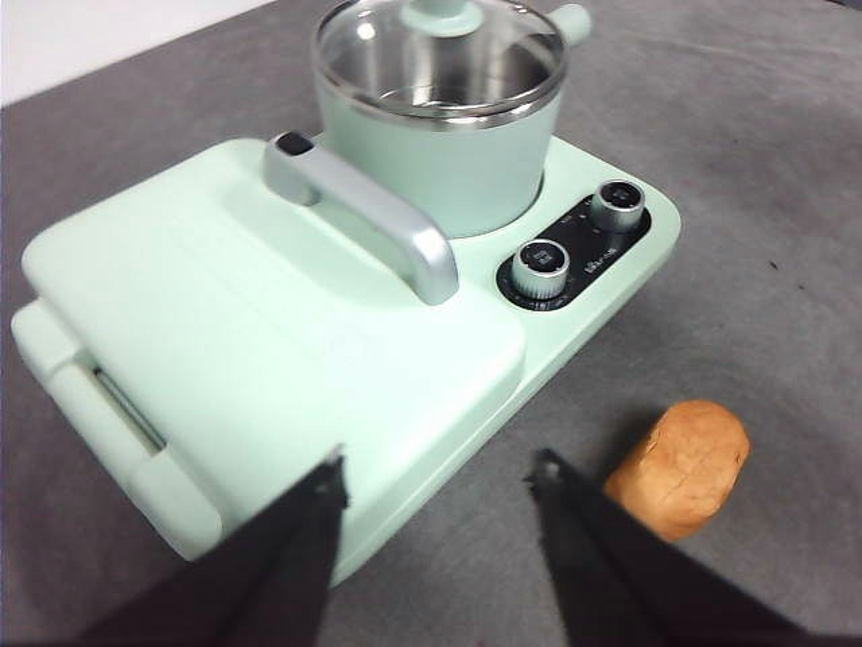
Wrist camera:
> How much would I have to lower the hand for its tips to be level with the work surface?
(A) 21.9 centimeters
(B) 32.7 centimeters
(A)
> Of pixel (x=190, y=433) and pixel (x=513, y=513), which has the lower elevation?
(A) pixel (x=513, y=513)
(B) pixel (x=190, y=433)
(A)
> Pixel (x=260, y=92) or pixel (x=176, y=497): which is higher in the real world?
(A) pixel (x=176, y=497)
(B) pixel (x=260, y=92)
(A)
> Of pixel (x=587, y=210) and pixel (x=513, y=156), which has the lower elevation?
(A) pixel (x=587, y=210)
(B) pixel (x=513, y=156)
(A)
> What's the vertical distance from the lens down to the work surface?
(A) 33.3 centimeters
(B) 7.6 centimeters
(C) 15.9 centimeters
(A)
